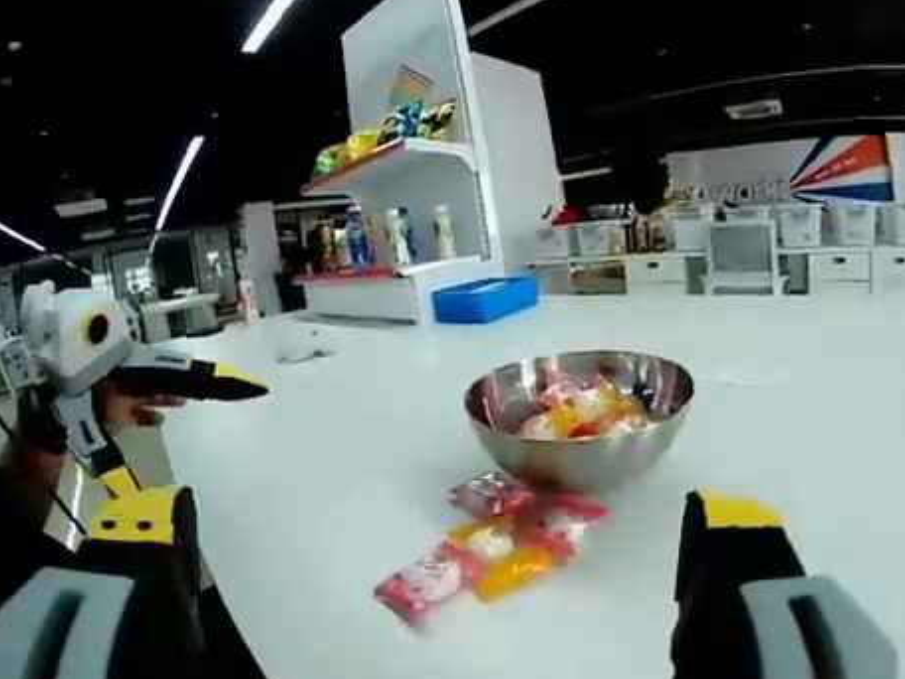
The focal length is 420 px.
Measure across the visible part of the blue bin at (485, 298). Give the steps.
True size: about 32.8 cm
Opposite edges: (433, 313), (539, 288)
Apparent size = sqrt((539 - 433)^2 + (313 - 288)^2) = 109 px
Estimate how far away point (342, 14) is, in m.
2.610
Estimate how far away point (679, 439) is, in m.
0.354
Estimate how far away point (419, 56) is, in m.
1.419
